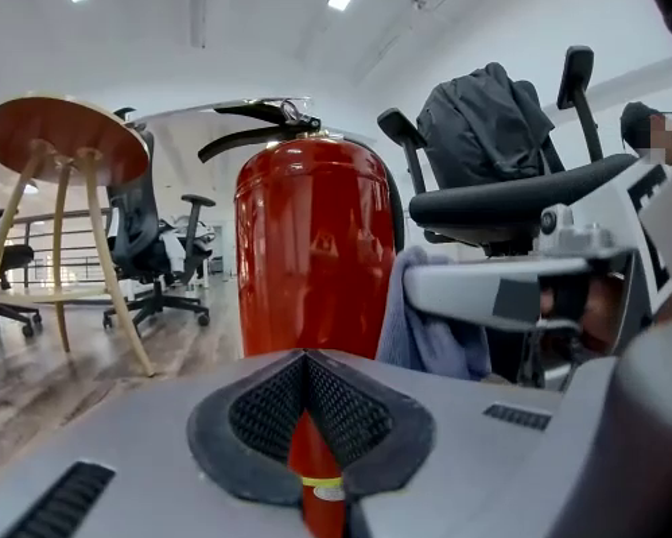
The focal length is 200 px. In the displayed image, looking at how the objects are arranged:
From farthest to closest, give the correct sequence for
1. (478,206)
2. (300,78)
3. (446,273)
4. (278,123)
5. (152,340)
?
1. (300,78)
2. (152,340)
3. (478,206)
4. (278,123)
5. (446,273)

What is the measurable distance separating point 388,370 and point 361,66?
3.964 meters

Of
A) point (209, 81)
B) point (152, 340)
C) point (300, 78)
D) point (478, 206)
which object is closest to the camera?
point (478, 206)

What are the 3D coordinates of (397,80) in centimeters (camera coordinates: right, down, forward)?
(105.5, -280.3, 234.2)

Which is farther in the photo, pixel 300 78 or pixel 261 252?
pixel 300 78

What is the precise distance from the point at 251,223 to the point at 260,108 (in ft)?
0.366

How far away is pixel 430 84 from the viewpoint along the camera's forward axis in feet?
6.442

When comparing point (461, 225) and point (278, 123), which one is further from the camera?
point (461, 225)

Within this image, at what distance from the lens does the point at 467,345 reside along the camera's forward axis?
0.369ft

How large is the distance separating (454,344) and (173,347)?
0.957 metres

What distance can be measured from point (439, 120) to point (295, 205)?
0.940m

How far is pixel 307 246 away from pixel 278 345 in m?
0.072

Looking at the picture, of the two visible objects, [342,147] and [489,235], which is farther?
[489,235]

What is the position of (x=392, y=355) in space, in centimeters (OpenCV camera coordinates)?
(3.5, 5.2, 12.0)

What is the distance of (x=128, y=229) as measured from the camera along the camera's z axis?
0.679 metres

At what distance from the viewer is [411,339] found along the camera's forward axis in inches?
4.78

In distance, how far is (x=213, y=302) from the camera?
5.310 feet

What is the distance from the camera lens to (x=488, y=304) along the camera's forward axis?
0.093 m

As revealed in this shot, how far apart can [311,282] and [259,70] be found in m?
3.346

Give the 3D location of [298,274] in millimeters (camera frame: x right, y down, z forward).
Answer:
(-22, 3, 115)

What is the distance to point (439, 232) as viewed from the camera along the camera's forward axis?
0.460 meters

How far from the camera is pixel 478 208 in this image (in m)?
0.339

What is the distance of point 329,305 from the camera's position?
0.118 m
